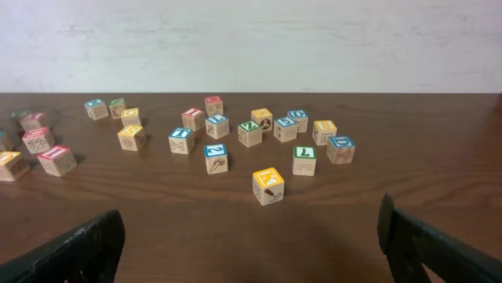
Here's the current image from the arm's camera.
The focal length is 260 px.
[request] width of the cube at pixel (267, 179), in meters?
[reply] around 0.039 m
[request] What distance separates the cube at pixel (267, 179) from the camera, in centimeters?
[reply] around 31.1 cm
